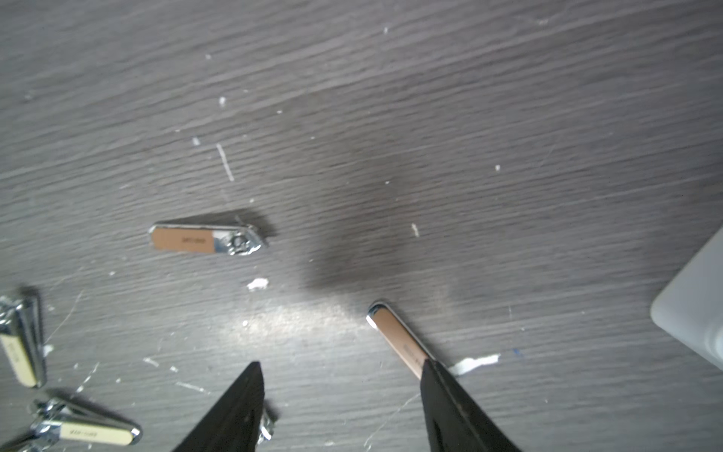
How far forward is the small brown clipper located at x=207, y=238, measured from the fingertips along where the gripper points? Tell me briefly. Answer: 46 millimetres in the pointing direction.
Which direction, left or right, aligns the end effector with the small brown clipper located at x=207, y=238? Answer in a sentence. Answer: Pretty sure it's left.
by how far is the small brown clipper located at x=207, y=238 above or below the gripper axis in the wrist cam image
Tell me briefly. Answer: Around 28 millimetres up, I think.
